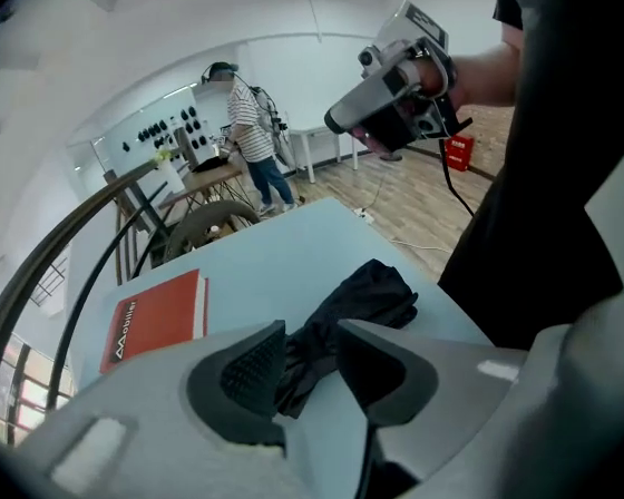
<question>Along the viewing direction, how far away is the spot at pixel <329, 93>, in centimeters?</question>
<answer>202.3 centimeters</answer>
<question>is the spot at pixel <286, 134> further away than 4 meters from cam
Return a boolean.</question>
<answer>false</answer>
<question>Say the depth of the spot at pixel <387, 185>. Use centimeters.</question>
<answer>201.3 centimeters</answer>
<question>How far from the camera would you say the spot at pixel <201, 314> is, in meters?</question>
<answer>0.243 meters</answer>
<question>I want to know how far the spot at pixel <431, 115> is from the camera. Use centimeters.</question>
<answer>12.7 centimeters</answer>
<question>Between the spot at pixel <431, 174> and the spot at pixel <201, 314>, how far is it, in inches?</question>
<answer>115.6 inches</answer>
